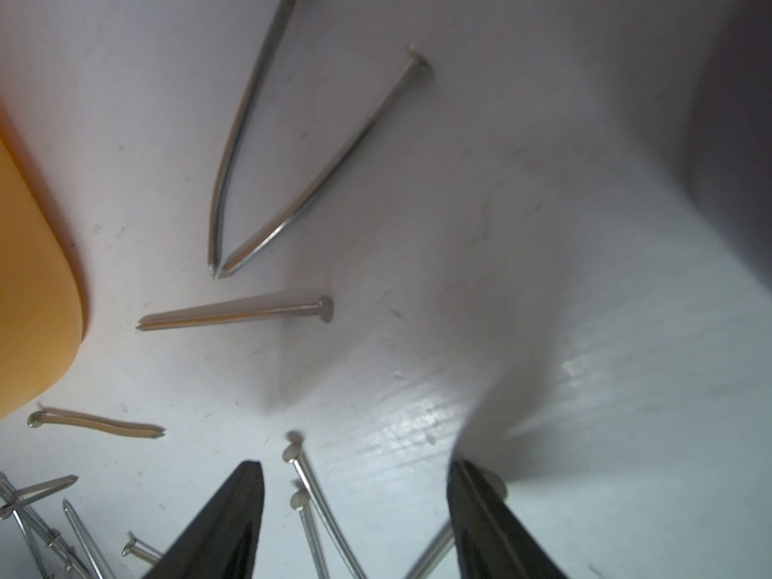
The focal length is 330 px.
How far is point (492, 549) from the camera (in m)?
0.068
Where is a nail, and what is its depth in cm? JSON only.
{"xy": [417, 64], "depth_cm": 7.0}
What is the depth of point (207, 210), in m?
0.096
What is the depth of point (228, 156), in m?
0.087
